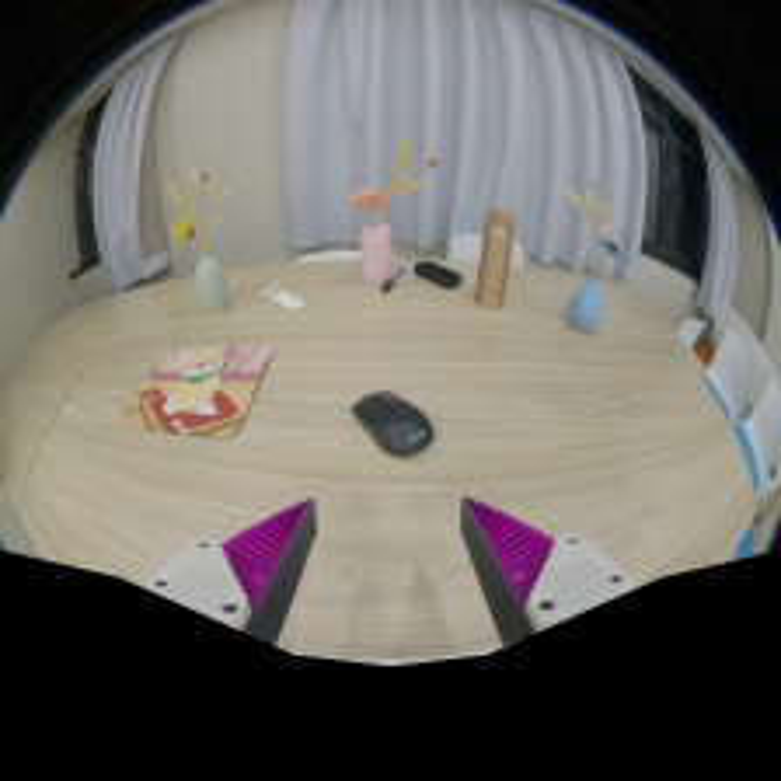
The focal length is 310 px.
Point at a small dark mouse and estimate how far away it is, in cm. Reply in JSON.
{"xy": [392, 420], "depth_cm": 33.7}
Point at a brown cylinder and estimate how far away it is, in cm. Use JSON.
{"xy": [500, 224], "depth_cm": 49.7}
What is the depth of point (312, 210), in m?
1.037
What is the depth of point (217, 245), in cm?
112.2
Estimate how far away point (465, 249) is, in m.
1.138
